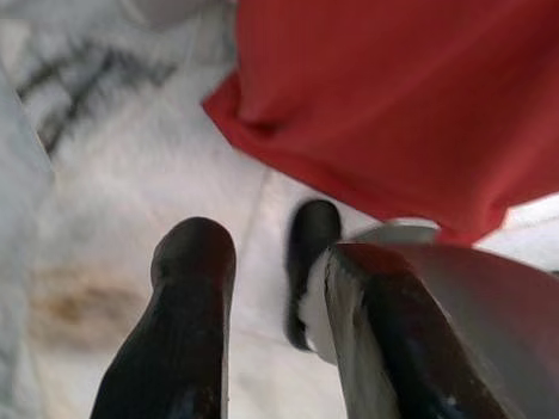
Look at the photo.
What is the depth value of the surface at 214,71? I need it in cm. 59.2 cm
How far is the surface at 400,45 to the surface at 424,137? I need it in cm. 9.6 cm
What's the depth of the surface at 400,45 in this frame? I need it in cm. 27.2 cm
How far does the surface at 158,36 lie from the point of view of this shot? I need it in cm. 58.8 cm
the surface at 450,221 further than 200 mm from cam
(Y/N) Y
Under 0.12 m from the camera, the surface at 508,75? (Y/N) N
